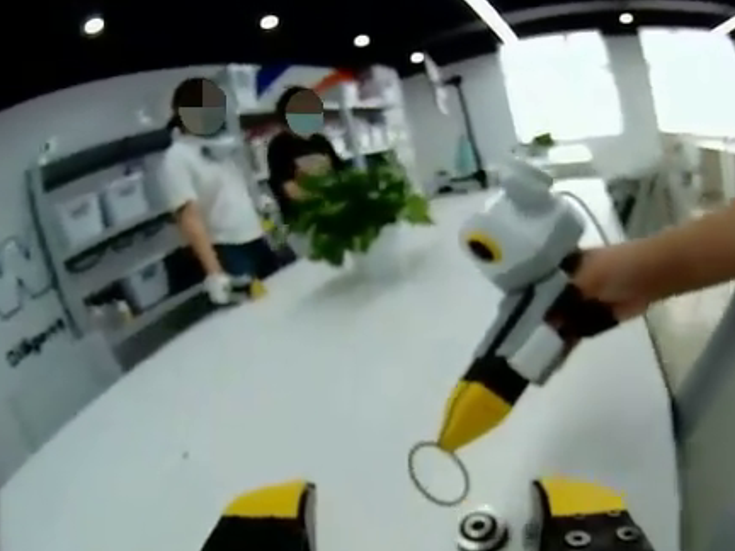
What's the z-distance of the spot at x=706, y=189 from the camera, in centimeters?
289.8 cm
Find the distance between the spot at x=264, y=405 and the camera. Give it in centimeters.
51.4 cm
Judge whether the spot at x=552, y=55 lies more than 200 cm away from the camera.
Yes
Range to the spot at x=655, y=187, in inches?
32.4 in
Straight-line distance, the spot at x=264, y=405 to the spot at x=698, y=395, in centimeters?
56.7 cm
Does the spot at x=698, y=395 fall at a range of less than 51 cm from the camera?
Yes
